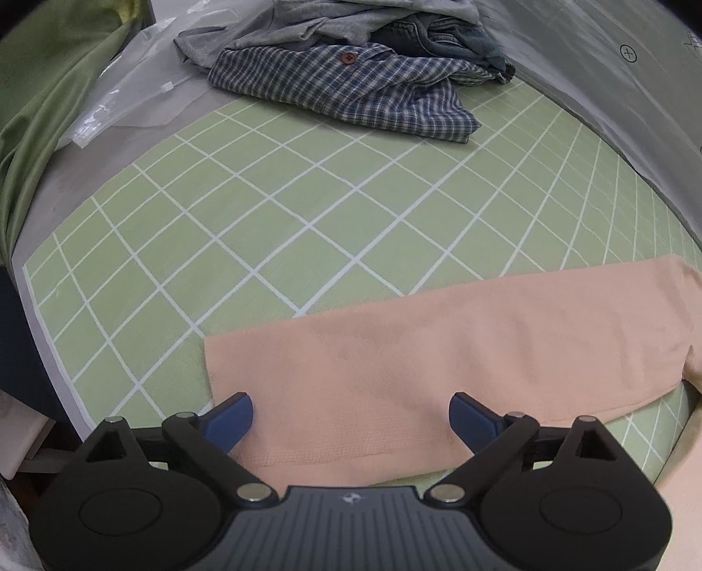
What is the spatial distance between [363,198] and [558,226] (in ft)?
0.549

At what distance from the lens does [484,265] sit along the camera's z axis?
201mm

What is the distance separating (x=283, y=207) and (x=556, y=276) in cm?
20.1

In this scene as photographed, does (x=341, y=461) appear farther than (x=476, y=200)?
No

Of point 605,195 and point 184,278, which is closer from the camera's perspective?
point 184,278

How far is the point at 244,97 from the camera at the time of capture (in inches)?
10.17

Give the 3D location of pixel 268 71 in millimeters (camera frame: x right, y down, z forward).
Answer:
(-72, -221, 222)

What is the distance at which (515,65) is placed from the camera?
0.358m

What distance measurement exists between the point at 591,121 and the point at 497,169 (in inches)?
12.32

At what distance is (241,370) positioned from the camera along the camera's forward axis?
0.160 meters

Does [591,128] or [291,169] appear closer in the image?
[291,169]

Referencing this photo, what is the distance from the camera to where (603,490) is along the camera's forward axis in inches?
1.93

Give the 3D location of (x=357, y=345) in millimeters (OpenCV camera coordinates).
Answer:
(4, 13, 172)

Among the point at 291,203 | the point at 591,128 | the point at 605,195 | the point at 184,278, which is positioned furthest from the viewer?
the point at 591,128

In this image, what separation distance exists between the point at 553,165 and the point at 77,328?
437mm

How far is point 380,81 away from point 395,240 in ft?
0.479

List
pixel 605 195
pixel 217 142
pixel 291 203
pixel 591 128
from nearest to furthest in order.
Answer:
pixel 291 203 → pixel 217 142 → pixel 605 195 → pixel 591 128

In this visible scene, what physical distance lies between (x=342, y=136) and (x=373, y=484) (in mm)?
250

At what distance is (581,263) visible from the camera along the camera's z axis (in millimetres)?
216

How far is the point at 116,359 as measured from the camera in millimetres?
154

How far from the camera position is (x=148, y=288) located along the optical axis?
0.568ft

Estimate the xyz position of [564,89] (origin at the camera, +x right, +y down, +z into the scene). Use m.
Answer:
(0.335, -0.363, 0.334)

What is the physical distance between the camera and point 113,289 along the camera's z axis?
0.559ft
